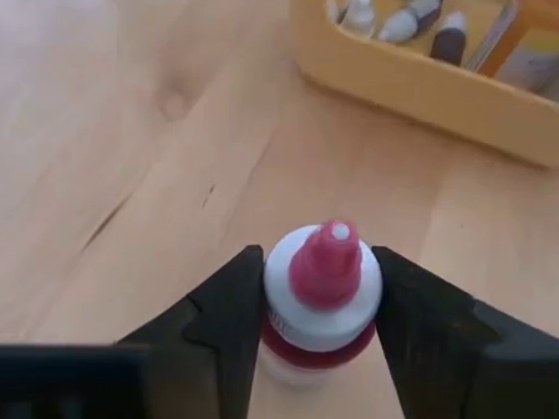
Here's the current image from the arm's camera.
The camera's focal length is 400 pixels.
In this image, is the surface at <310, 345> over 20 centimetres away from the camera?
[A] Yes [B] No
[B]
What margin of depth does the surface at <110, 169> have over the surface at <435, 341>?
[A] 1 centimetre [B] 6 centimetres [C] 13 centimetres [D] 3 centimetres
[C]
Please tell me the depth of the surface at <125, 8> as seen from the camera.
[A] 12 centimetres [B] 25 centimetres
[B]
What's the distance to the surface at <369, 61> from the camera position?
[A] 60 centimetres [B] 11 centimetres [C] 19 centimetres [D] 34 centimetres
[C]
